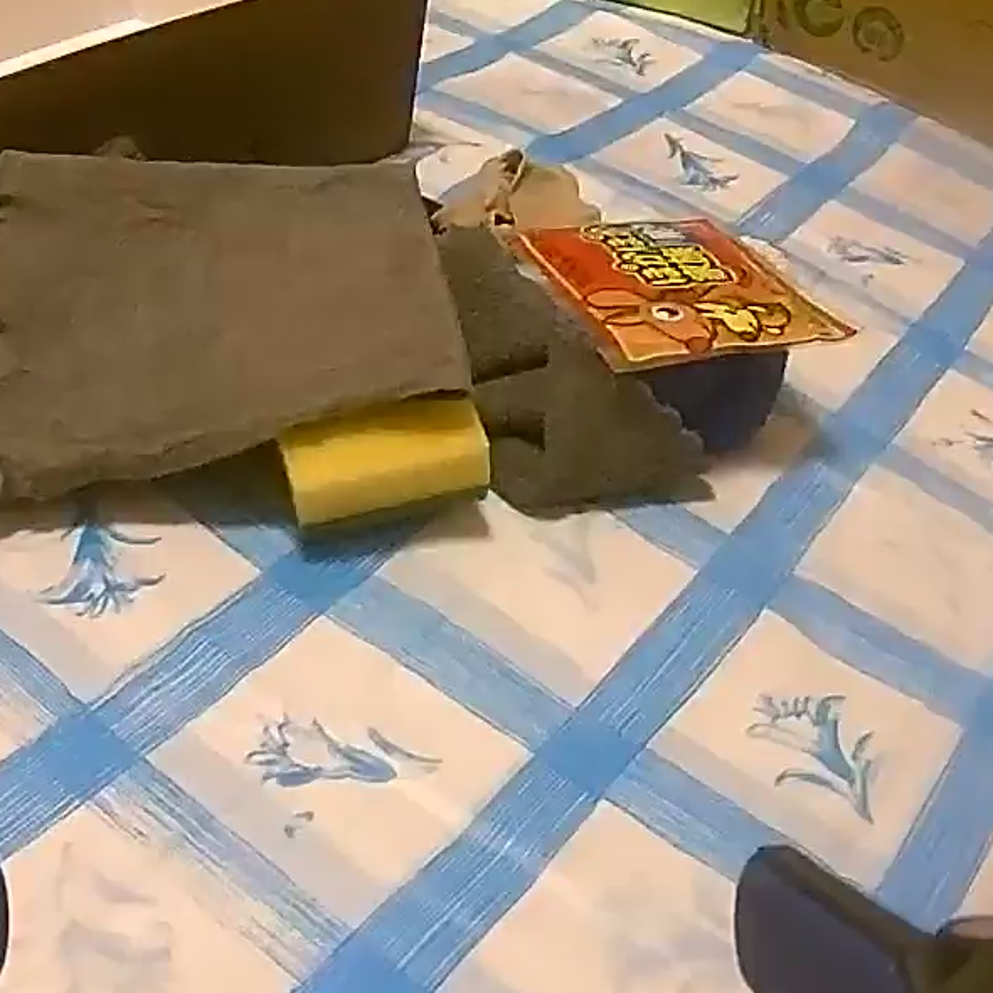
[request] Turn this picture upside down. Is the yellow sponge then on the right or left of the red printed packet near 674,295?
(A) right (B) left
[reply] (A) right
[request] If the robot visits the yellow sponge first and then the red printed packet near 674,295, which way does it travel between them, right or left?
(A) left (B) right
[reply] (B) right
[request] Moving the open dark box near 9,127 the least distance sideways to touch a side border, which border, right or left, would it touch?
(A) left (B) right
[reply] (A) left
